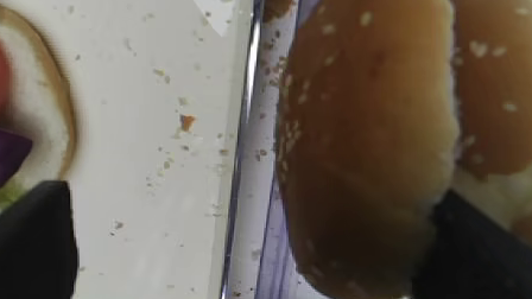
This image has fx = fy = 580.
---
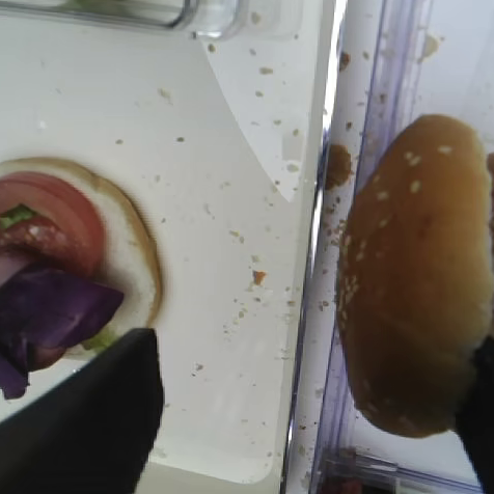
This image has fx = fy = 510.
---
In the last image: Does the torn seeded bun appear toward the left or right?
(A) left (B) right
(B) right
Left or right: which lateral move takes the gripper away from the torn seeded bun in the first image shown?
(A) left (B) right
(A) left
